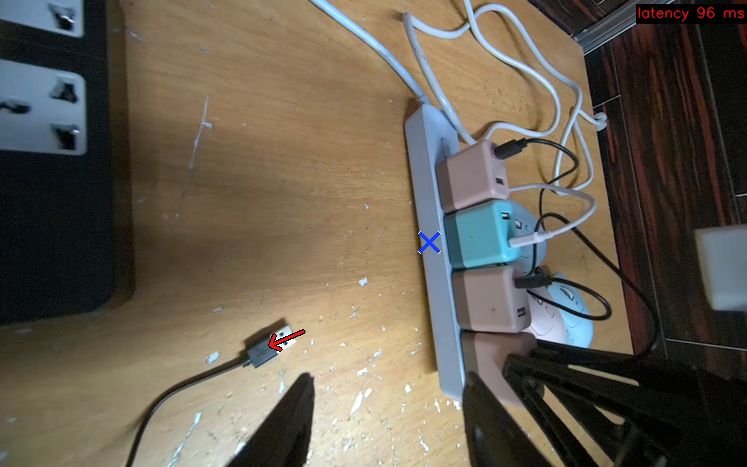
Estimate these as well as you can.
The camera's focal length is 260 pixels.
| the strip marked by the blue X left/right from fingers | right: 38 mm |
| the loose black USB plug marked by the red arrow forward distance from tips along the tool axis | 52 mm |
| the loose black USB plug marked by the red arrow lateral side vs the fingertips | left |
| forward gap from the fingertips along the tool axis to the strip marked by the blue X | 129 mm |
